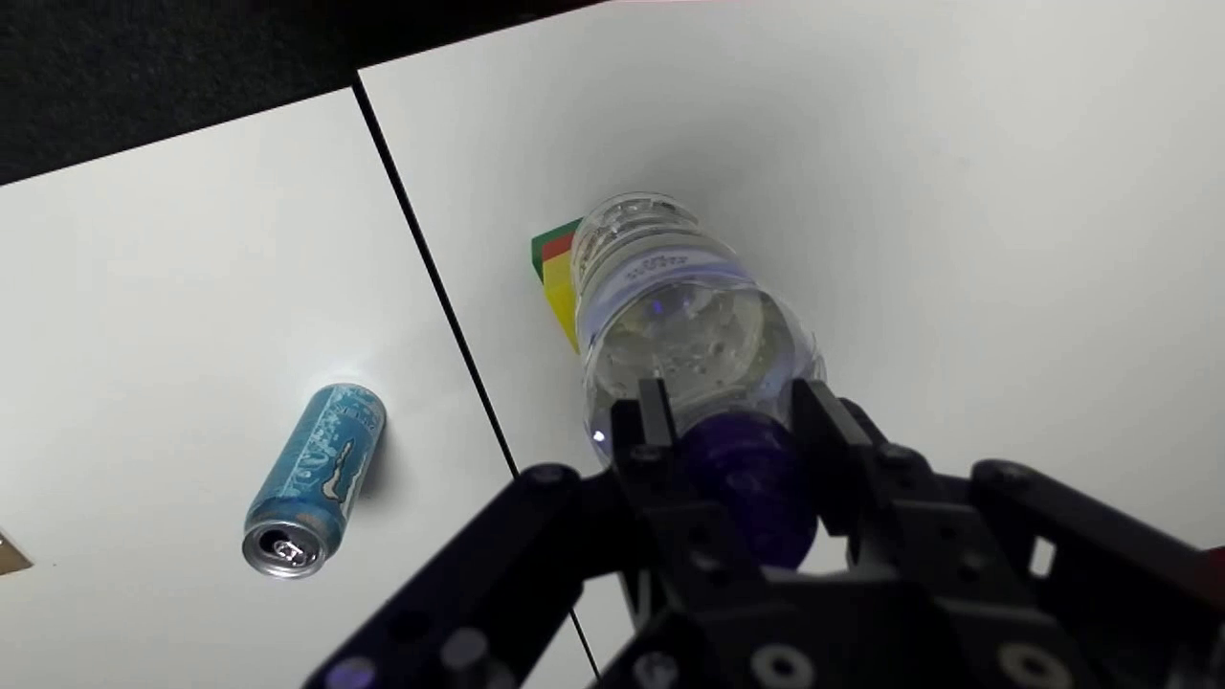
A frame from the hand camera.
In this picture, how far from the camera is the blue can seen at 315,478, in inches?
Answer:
18.2 inches
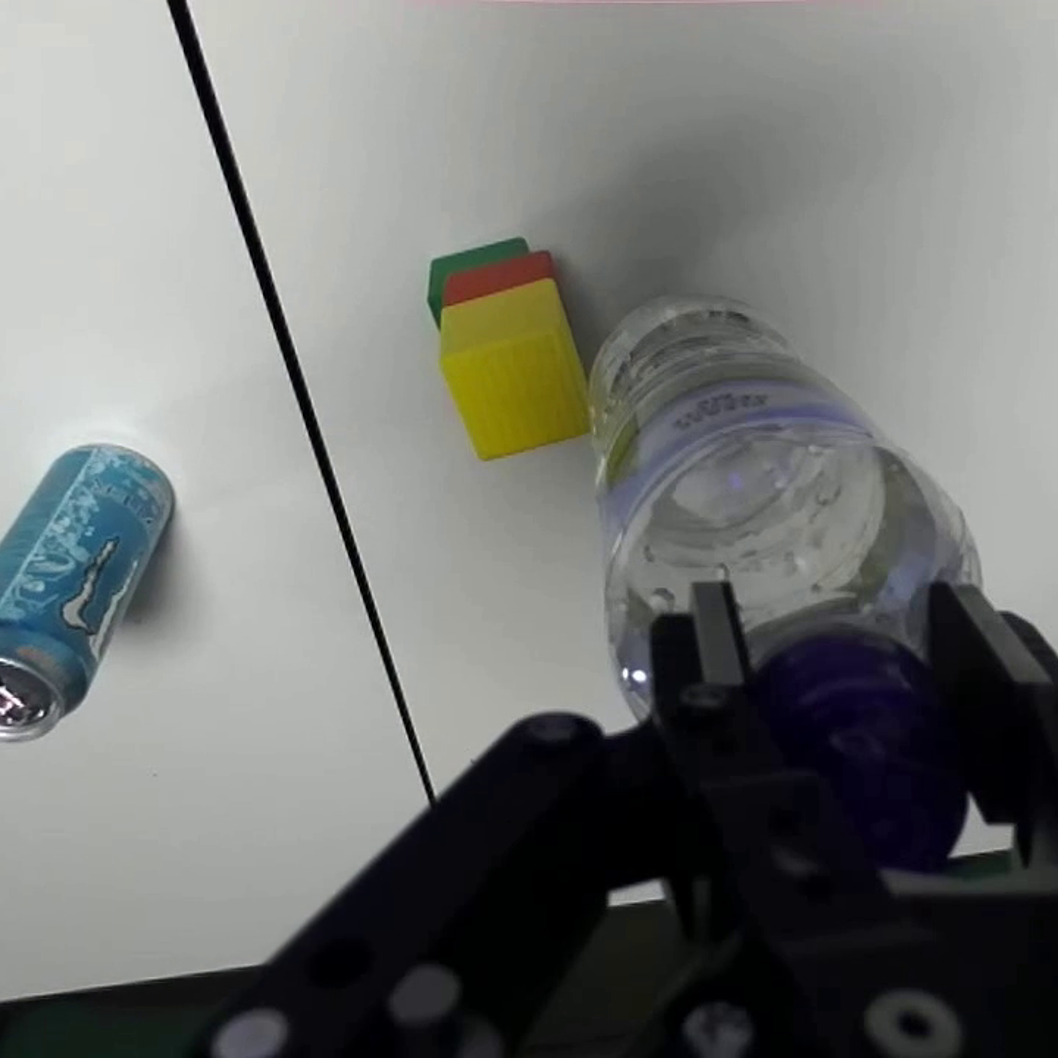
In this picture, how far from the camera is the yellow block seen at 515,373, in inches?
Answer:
15.4 inches
